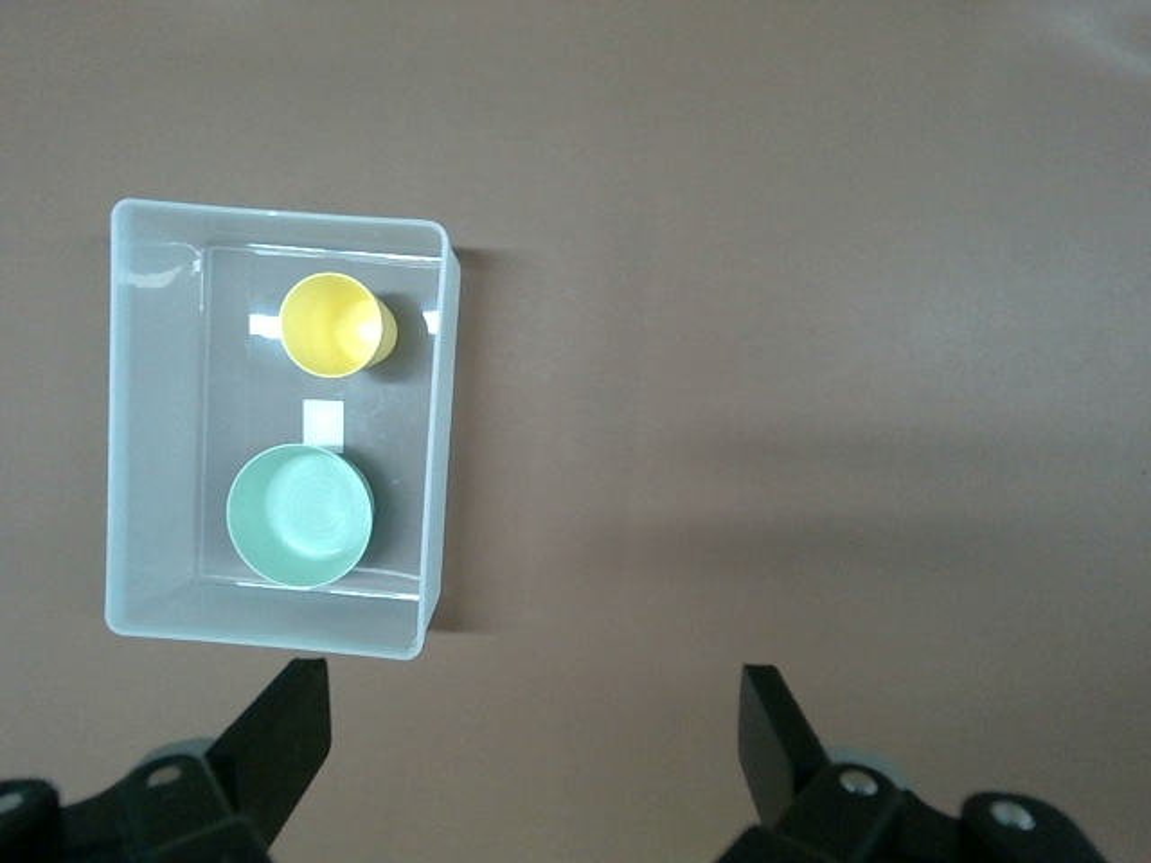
> Not the length, the width: how wide is the mint-green bowl near (297, 498)? I need it in cm. Roughly is fine. Tell me briefly.
The mint-green bowl near (297, 498): about 12 centimetres.
> In this picture, how far from the camera is the small white label near (321, 414)? I need it in cm. Roughly is fine. Tell me briefly.
I'd estimate 60 centimetres.
> What depth does the camera see the mint-green bowl near (297, 498) at? I need it in cm. Roughly is fine. Tell me briefly.
It's about 61 centimetres away.
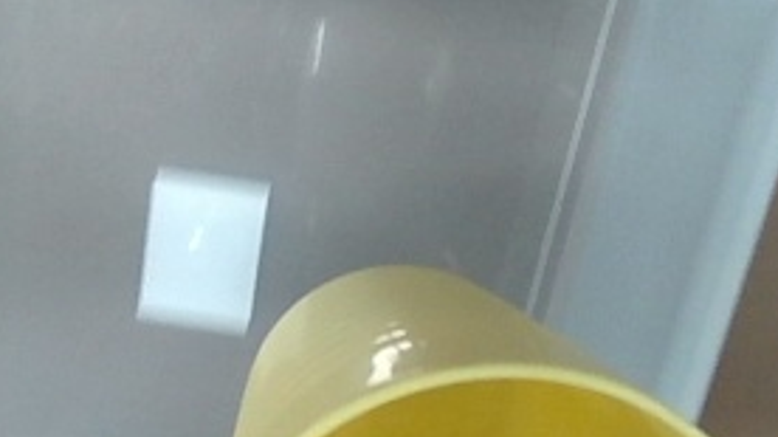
> Not the length, the width: how wide is the small white label near (207, 218)? I need it in cm. Roughly is fine. Tell me briefly.
The small white label near (207, 218): about 3 centimetres.
> In this picture, how far from the camera is the small white label near (207, 218)? I need it in cm. Roughly is fine. Tell me briefly.
I'd estimate 34 centimetres.
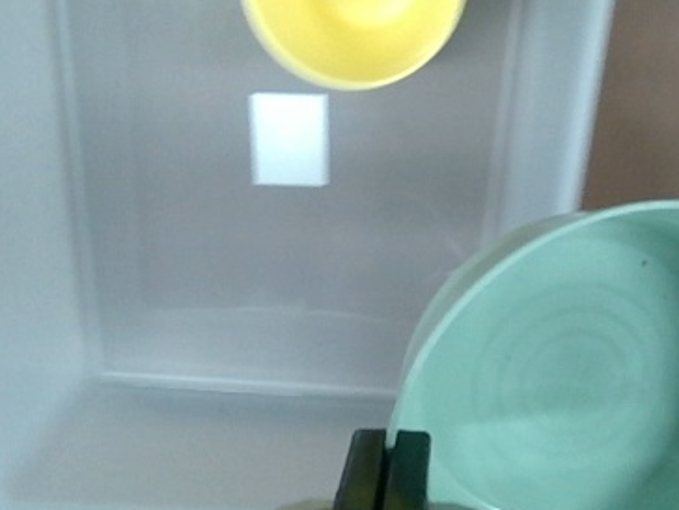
> In this picture, how far from the camera is the mint-green bowl near (646, 380)? I need it in cm. Roughly is fine. Tell me briefly.
I'd estimate 21 centimetres.
